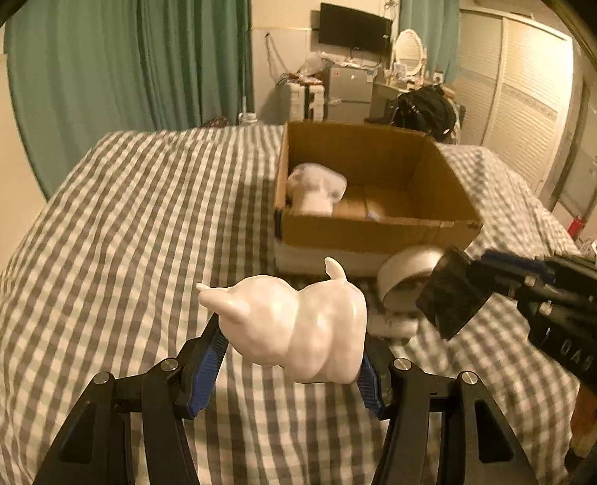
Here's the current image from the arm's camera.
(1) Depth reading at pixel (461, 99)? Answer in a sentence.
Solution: Looking through the camera, pixel (461, 99) is about 194.9cm away.
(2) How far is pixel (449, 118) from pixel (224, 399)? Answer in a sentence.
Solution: The actual distance between pixel (449, 118) and pixel (224, 399) is close to 160.6cm.
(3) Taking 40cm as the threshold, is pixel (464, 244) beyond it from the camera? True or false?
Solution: False.
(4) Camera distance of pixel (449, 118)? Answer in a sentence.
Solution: From the look of it, pixel (449, 118) is 110.9cm from the camera.
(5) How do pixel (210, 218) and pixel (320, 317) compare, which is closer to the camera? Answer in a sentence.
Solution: Comparing pixel (210, 218) and pixel (320, 317), the smaller distance from the camera belongs to pixel (320, 317).
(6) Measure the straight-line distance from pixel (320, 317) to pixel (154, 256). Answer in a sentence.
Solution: The Euclidean distance from pixel (320, 317) to pixel (154, 256) measures 22.4cm.
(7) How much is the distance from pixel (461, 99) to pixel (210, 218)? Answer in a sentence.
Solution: The Euclidean distance from pixel (461, 99) to pixel (210, 218) measures 305.0cm.
